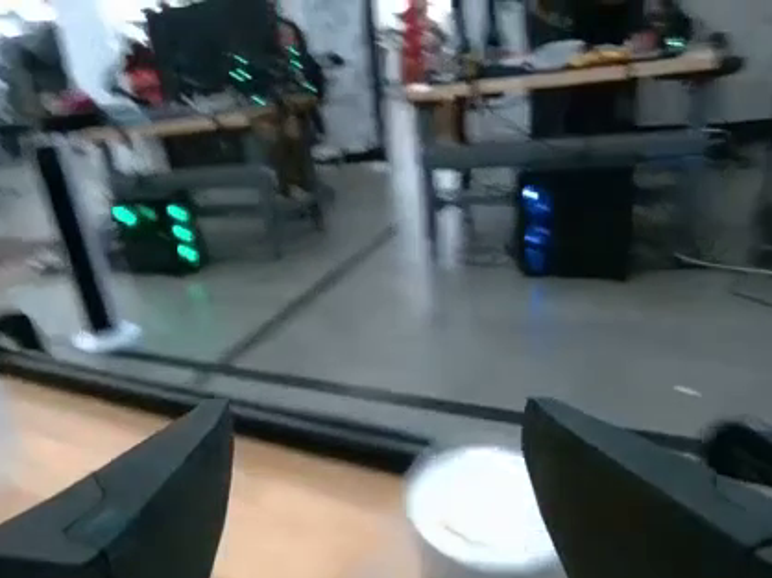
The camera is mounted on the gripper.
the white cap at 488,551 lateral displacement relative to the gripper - 34 millimetres to the right
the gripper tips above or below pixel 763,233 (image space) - Below
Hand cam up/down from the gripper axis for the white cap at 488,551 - Down
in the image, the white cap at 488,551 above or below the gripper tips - Below
